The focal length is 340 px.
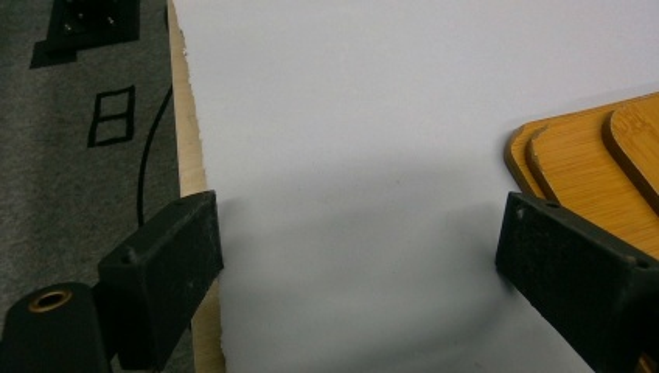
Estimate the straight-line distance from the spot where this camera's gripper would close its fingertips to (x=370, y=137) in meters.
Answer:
0.028

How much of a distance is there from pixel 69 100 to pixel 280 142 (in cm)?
123.5

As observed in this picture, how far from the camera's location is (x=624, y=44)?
0.471 ft

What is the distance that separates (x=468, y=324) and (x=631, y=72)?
0.415ft

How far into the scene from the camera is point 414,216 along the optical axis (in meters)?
0.109

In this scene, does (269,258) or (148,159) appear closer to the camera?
(269,258)

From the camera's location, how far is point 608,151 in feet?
0.356

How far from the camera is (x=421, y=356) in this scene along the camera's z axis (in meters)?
0.091

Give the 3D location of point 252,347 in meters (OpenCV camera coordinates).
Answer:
(-0.021, 0.045, 0.093)

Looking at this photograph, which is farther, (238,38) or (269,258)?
(238,38)

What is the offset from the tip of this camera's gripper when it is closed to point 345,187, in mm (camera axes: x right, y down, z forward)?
(-4, -7, 1)

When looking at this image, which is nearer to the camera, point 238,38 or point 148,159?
point 238,38

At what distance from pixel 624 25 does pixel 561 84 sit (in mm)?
51

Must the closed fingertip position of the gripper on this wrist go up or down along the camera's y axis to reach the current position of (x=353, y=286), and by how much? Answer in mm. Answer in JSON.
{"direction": "down", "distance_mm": 22}

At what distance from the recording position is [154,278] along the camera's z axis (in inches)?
2.48

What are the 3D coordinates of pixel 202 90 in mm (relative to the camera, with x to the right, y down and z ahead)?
(-51, -39, 136)

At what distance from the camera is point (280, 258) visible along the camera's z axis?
0.104 metres

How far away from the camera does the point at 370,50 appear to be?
0.144 metres

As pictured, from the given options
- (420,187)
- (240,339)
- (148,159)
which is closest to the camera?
(240,339)

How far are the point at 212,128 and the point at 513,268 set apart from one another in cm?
10.9

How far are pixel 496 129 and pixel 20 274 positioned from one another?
1.065 metres

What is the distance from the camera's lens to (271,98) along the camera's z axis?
13.3cm

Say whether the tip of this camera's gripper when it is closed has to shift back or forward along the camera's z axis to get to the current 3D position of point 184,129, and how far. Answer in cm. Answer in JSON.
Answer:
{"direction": "forward", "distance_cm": 2.3}

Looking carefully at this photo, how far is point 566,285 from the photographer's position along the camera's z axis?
0.066 meters

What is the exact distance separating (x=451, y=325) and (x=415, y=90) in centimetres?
8.6

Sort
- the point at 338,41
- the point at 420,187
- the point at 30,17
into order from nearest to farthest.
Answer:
the point at 420,187, the point at 338,41, the point at 30,17

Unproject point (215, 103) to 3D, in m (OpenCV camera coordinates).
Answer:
(-0.045, -0.033, 0.133)
